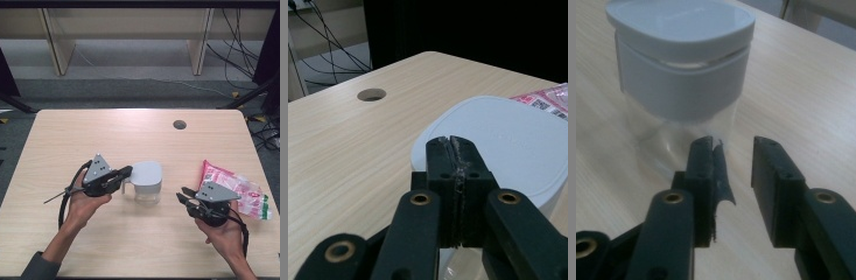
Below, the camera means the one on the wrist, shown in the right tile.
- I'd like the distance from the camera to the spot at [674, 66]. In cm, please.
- ~13.6 centimetres
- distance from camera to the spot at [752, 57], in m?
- ~0.372 metres
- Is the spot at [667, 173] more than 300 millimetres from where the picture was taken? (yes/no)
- No
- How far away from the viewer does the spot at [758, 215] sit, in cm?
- ~19.6 centimetres
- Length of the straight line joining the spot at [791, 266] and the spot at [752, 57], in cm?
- ~28.7 centimetres
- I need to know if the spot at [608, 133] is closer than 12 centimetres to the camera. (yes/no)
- No
